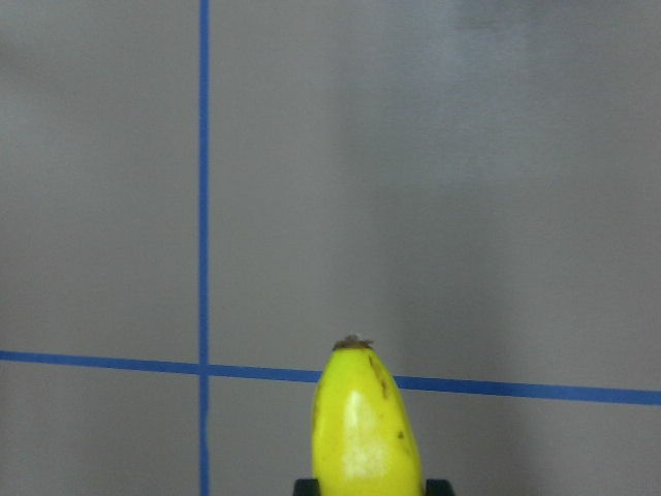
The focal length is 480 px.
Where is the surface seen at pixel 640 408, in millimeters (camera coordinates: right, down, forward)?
(219, 115, 336)

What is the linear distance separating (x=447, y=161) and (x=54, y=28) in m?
0.443

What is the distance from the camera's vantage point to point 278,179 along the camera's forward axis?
0.425 meters

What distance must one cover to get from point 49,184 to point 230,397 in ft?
0.978

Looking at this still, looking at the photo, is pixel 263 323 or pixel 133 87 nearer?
pixel 263 323

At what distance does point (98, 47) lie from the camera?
0.490 metres

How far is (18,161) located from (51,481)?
338 mm

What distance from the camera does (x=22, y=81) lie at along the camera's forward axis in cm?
51.9

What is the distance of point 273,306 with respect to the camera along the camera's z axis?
1.382 ft

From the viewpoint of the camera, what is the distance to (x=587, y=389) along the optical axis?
0.346m

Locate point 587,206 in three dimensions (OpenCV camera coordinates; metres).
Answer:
(0.189, -0.030, 0.351)

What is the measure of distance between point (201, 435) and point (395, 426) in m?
0.332

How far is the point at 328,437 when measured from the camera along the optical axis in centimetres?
15.6

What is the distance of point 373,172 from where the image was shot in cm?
40.0

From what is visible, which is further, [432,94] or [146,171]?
[146,171]

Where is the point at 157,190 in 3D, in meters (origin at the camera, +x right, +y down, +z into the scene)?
(-0.168, -0.054, 0.462)

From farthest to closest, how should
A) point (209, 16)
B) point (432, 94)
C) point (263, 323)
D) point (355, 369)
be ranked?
point (209, 16) → point (263, 323) → point (432, 94) → point (355, 369)

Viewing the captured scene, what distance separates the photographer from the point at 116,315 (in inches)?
18.50

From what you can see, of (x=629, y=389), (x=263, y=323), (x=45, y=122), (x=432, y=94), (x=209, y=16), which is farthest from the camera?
(x=45, y=122)

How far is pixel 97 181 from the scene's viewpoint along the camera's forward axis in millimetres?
484

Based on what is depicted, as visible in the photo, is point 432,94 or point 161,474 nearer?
point 432,94

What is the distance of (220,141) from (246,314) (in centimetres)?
16.3

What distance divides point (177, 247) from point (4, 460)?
0.308 m
